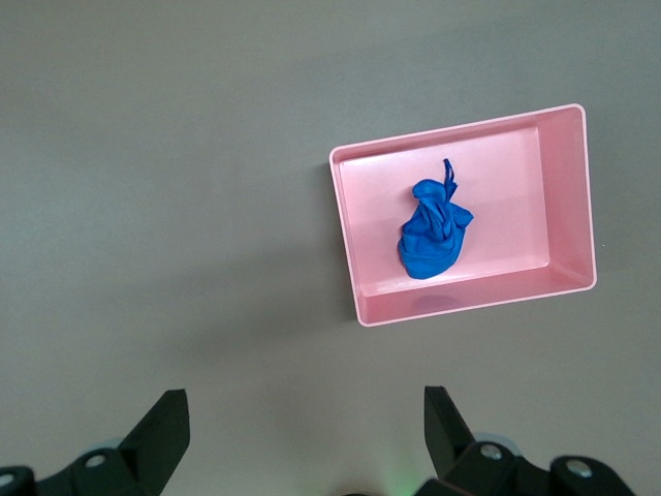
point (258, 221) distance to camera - 0.613 meters
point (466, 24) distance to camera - 0.556 meters
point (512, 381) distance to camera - 0.653 meters
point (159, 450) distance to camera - 0.125 meters
